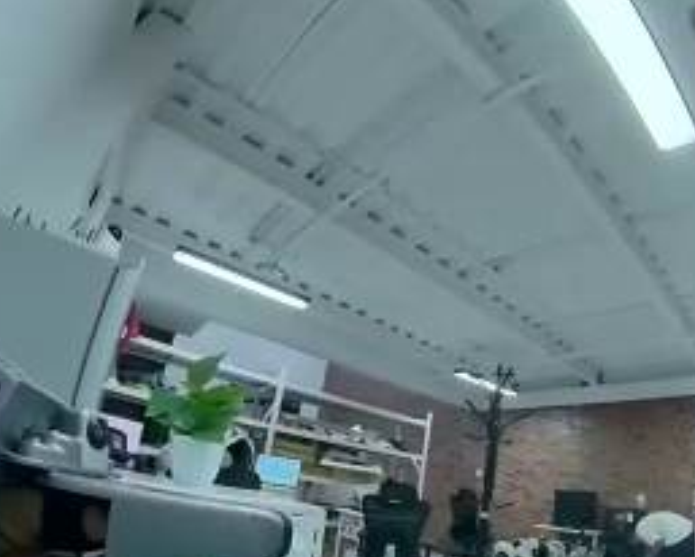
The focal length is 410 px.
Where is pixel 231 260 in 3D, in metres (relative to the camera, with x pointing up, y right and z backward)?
(0.177, -1.080, -3.973)

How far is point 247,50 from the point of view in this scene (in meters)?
2.021

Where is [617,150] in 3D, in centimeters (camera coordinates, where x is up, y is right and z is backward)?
(74.9, 134.8, -184.5)

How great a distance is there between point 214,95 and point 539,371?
4.684m

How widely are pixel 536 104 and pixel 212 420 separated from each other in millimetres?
1865

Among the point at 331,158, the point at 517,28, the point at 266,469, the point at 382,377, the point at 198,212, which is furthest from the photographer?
the point at 382,377

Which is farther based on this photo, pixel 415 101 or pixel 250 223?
pixel 250 223

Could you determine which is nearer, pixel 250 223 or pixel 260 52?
pixel 260 52

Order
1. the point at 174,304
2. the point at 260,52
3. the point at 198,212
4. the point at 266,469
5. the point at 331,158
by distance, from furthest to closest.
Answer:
the point at 174,304
the point at 198,212
the point at 266,469
the point at 331,158
the point at 260,52

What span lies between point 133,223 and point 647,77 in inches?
145.34

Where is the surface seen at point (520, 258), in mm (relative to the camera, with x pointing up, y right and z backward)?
(193, 1287, -2940)

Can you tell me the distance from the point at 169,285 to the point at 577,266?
148.21 inches

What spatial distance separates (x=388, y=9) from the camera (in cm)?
166.7

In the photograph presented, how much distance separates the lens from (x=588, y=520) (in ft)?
11.126

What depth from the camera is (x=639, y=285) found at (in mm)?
2719

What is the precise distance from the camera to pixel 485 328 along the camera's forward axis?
413.7 centimetres

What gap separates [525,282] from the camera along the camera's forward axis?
125.47 inches

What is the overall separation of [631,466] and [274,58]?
4.989m

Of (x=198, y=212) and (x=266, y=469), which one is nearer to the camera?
(x=266, y=469)

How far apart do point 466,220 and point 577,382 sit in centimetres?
319.0

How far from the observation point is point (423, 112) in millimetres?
2089

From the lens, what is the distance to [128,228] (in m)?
3.533

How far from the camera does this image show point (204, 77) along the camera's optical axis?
222.6 cm
